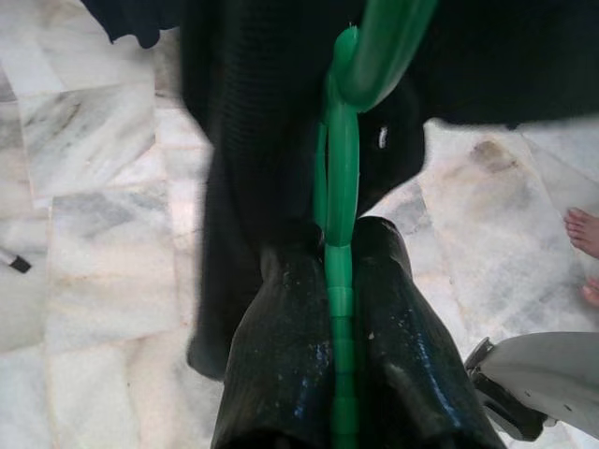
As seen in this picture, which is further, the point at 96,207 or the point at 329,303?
the point at 96,207

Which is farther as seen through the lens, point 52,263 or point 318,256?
point 52,263

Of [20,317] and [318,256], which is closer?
[318,256]

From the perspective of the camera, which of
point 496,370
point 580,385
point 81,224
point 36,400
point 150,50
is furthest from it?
point 150,50

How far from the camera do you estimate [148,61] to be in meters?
1.004

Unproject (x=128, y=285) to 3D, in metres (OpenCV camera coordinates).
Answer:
(-0.356, 0.123, 0.783)

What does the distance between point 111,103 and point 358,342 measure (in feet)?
3.494

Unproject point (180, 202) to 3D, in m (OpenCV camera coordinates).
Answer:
(-0.272, -0.056, 0.858)

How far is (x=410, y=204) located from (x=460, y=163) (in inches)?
7.37

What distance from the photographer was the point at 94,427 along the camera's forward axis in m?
0.688

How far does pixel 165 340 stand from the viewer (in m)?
0.751

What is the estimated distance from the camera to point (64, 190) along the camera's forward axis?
853 millimetres

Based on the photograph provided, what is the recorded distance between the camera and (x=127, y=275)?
79.1 cm

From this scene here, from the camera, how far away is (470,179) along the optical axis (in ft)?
3.042

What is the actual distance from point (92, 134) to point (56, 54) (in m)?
0.294

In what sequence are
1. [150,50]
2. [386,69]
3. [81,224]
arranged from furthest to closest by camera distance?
[150,50] > [81,224] > [386,69]

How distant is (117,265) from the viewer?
2.615ft

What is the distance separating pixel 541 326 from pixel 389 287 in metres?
0.922

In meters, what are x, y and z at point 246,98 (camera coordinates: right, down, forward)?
(-0.011, -0.026, 0.075)

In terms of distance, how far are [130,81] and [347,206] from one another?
1.078m

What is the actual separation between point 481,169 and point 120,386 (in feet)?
3.102

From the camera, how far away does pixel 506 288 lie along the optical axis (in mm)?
831

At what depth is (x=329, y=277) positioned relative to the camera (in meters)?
0.071
